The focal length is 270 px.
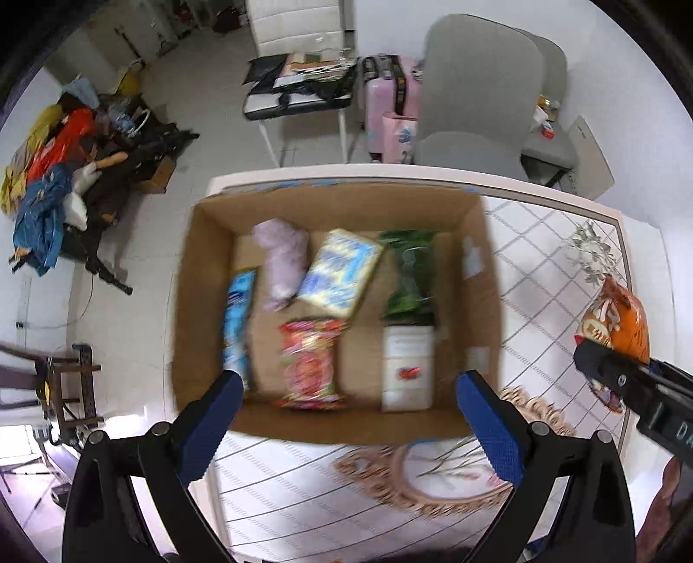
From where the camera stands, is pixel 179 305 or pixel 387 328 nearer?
pixel 179 305

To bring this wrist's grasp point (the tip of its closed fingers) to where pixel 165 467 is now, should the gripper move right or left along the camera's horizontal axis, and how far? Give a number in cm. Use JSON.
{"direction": "left", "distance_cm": 5.0}

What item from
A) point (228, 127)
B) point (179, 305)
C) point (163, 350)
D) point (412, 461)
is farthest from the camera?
point (228, 127)

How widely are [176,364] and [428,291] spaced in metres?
0.298

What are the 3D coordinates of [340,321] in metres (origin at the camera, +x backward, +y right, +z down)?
(-0.322, -0.010, 0.033)

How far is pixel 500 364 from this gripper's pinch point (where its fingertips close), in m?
0.175

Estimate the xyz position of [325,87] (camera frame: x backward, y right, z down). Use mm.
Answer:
(-766, -85, -770)

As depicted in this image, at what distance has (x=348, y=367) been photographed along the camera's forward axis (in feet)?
1.080

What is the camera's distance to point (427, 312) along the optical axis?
0.306 metres

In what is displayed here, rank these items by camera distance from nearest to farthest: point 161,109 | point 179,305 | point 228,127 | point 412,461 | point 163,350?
point 179,305
point 412,461
point 163,350
point 228,127
point 161,109

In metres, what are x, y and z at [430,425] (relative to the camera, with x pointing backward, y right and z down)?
(-0.244, 0.085, 0.137)

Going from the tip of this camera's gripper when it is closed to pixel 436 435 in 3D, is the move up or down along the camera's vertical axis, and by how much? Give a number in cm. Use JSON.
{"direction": "down", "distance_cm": 9.7}

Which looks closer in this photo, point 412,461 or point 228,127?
point 412,461

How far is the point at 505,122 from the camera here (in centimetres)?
61.8

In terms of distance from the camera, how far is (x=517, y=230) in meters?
0.357

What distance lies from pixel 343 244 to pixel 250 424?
228mm

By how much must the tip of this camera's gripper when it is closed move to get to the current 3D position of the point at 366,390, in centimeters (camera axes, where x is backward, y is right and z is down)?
(-19.0, 2.3, 8.7)

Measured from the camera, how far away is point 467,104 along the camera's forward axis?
601mm

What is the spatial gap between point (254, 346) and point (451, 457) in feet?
1.046

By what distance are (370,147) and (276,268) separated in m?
0.993

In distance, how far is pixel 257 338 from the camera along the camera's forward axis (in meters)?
0.341

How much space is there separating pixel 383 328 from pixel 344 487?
238 millimetres

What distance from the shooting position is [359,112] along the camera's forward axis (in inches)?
50.23

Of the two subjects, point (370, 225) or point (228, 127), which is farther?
point (228, 127)

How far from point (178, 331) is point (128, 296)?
56.43 inches

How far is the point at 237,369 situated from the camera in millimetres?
306

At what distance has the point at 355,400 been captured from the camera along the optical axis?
318 millimetres
